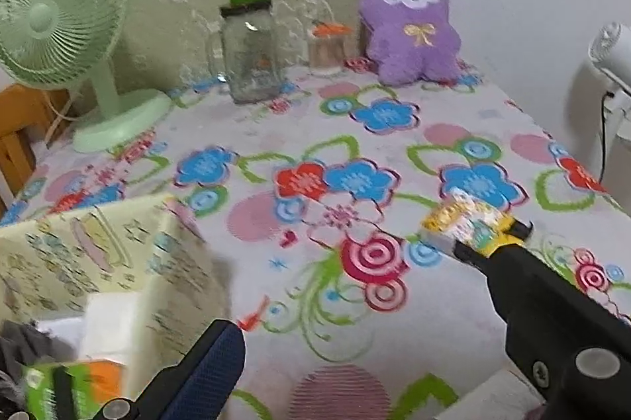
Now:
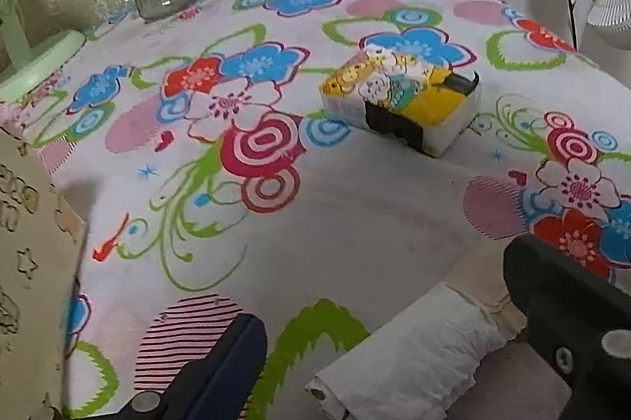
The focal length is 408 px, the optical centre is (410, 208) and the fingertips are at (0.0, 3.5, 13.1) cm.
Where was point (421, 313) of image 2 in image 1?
[494, 386]
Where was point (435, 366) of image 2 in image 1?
[503, 416]
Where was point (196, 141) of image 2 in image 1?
[317, 244]
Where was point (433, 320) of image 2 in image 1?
[501, 390]
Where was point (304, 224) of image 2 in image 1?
[413, 323]
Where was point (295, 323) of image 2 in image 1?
[412, 388]
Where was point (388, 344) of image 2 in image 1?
[475, 402]
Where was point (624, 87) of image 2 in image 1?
out of view
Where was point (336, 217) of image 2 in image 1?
[435, 320]
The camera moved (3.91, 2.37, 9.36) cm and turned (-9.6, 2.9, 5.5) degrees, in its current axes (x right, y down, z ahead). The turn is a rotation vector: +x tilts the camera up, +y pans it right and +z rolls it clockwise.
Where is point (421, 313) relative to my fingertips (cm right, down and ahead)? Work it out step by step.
In image 1: (494, 386)
Lens distortion: too large to triangulate
Depth ~ 12.9 cm
Right of the camera = (x - centre x) * depth / focal length = (421 - 410) * 12.9 / 408 = 0.3 cm
Down from the camera = (y - centre y) * depth / focal length = (313 - 208) * 12.9 / 408 = 3.3 cm
From the fingertips = (right, down, depth) - fingertips = (0.3, 3.3, 12.9) - (0.0, 3.5, 13.1) = (0.3, -0.2, -0.2) cm
Between the fingers? yes
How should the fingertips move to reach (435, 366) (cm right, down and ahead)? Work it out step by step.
In image 1: (503, 416)
Lens distortion: too large to triangulate
Depth ~ 11.3 cm
Right of the camera ~ 0.7 cm
Down from the camera ~ 4.6 cm
From the fingertips = (right, down, depth) - fingertips = (0.7, 4.6, 11.3) - (0.0, 3.5, 13.1) = (0.7, 1.1, -1.8) cm
Between the fingers? yes
